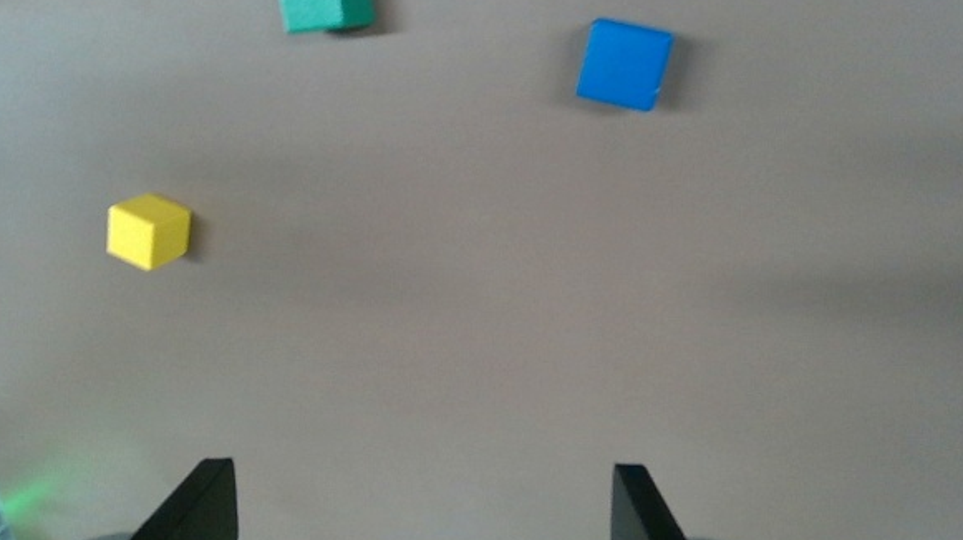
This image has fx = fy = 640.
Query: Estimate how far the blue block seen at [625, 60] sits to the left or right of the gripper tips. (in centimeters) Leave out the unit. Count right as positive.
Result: +11.0
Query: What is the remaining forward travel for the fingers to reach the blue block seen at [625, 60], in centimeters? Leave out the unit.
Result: 26.0
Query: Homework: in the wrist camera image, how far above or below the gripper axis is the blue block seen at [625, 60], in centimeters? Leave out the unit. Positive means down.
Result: -14.8
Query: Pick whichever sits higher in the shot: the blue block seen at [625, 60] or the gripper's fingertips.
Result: the blue block seen at [625, 60]
